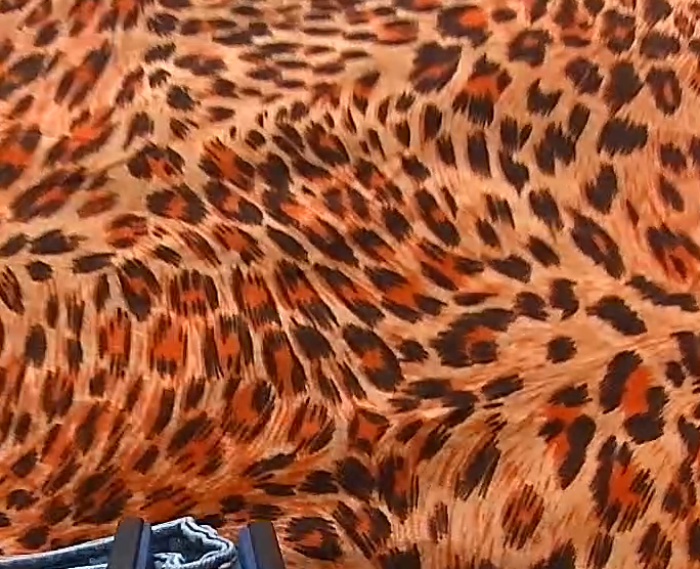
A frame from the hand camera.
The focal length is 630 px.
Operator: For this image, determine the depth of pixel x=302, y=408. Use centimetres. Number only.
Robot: 15.5
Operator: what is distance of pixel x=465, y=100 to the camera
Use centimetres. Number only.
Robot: 19.0
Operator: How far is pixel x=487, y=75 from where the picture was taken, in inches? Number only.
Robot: 7.7
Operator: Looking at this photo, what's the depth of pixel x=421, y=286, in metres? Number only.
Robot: 0.169
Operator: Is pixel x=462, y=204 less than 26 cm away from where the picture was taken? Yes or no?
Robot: yes
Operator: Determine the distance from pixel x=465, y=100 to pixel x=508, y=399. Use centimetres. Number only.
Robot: 9.1
